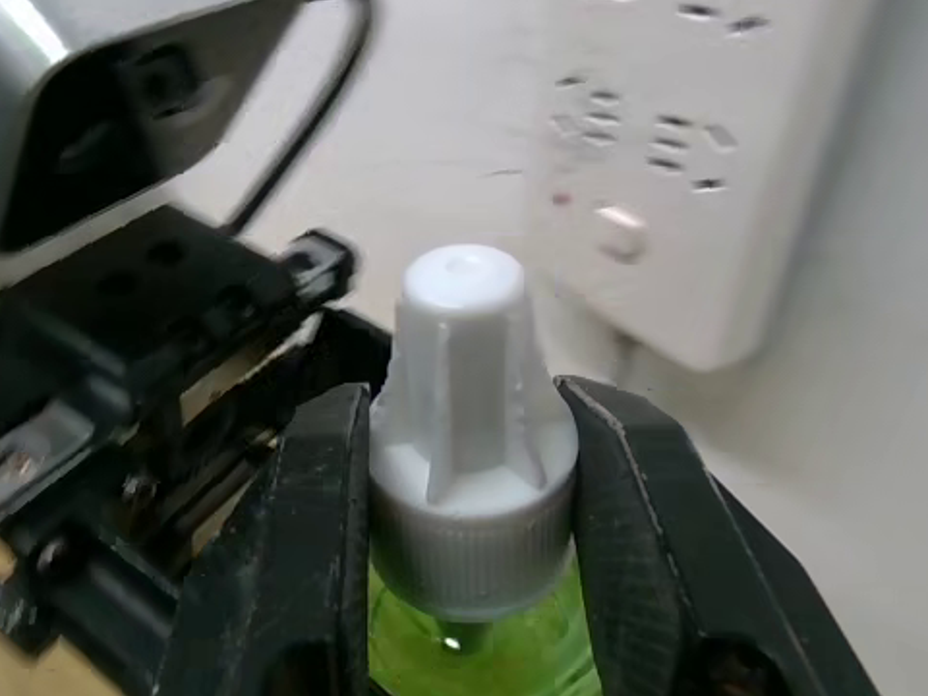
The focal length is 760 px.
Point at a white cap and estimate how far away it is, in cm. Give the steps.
Pixel: (470, 424)
Endpoints: (474, 246), (474, 621)
Size in pixels = 621 - 246 = 375 px
Physical size ≈ 4.3 cm
Depth = focal length * physical size / size in pixels = 760 * 4.3 / 375 = 8.7 cm
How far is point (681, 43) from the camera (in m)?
0.180
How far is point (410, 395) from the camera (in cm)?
8.3
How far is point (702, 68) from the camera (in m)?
0.179
